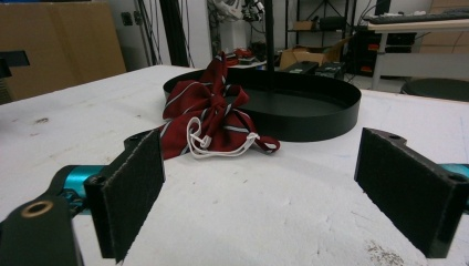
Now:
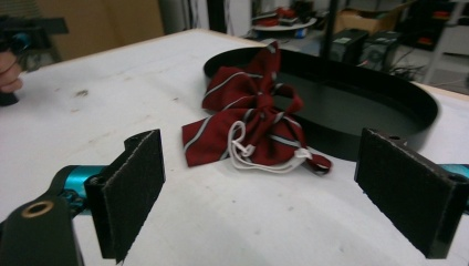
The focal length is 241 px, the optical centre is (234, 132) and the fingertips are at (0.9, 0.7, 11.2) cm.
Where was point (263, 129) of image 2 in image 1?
[217, 121]
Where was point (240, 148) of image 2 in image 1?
[197, 139]
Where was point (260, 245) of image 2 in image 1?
[219, 210]
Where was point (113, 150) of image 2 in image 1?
[76, 160]
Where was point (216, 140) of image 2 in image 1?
[176, 139]
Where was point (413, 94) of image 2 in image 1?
[345, 90]
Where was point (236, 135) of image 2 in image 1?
[193, 130]
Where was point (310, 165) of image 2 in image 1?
[260, 147]
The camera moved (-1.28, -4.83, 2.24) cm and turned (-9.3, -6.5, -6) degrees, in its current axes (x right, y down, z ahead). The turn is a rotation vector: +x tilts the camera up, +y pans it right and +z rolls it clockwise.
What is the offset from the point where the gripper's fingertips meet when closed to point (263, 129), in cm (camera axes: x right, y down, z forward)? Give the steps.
Match in image 1: (217, 121)
Lens distortion: small
With the camera's turn undone = (217, 121) rotated by (9.3, 6.5, 6) degrees = (248, 81)
Parallax in y = 81 - 129 = -48 px
Pixels from centre = 81 - 132 = -51 px
Depth = (focal length · move down - pixels from centre · move ahead) / parallax = (241 · (-4.83) - (-51) · 2.24) / (-48) = (-1164.03 - (-114.24)) / (-48) = -1049.79 / (-48) = 21.9 cm
Right of the camera = (x - centre x) · depth / focal length = (263 - 234) · 21.9 / 241 = 2.6 cm
Down from the camera = (y - centre y) · depth / focal length = (129 - 132) · 21.9 / 241 = -0.3 cm
From the fingertips = (right, down, depth) - fingertips = (2.6, -0.3, 21.9) - (0.9, 0.7, 11.2) = (1.7, -1.0, 10.7) cm
Between the fingers? no
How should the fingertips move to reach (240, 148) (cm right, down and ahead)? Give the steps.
Match in image 1: (197, 139)
Lens distortion: small
With the camera's turn undone = (197, 139) rotated by (9.3, 6.5, 6) degrees = (226, 97)
Parallax in y = 97 - 148 = -51 px
Pixels from centre = 97 - 132 = -35 px
Depth = (focal length · move down - pixels from centre · move ahead) / parallax = (241 · (-4.83) - (-35) · 2.24) / (-51) = (-1164.03 - (-78.4)) / (-51) = -1085.63 / (-51) = 21.3 cm
Right of the camera = (x - centre x) · depth / focal length = (240 - 234) · 21.3 / 241 = 0.5 cm
Down from the camera = (y - centre y) · depth / focal length = (148 - 132) · 21.3 / 241 = 1.4 cm
From the fingertips = (right, down, depth) - fingertips = (0.5, 1.4, 21.3) - (0.9, 0.7, 11.2) = (-0.4, 0.7, 10.1) cm
Between the fingers? no
